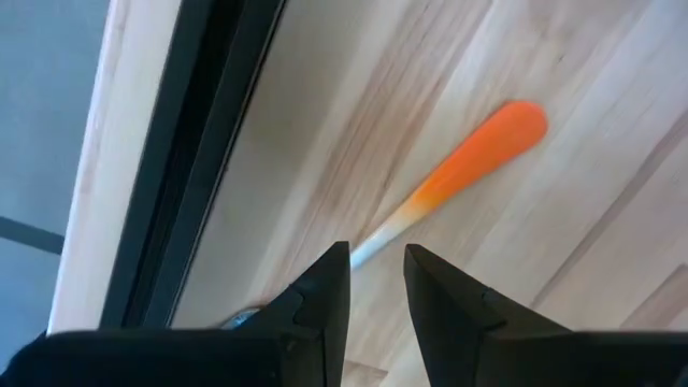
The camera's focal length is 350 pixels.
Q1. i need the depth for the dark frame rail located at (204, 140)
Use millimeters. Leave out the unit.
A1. 92

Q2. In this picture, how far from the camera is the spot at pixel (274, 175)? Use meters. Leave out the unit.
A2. 0.114

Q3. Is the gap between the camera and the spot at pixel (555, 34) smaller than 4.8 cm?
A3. No

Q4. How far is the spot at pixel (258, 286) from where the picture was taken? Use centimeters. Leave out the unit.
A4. 13.3

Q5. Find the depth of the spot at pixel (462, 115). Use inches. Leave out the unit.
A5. 4.4

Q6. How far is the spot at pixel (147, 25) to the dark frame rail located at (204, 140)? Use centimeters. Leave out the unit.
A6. 3.2

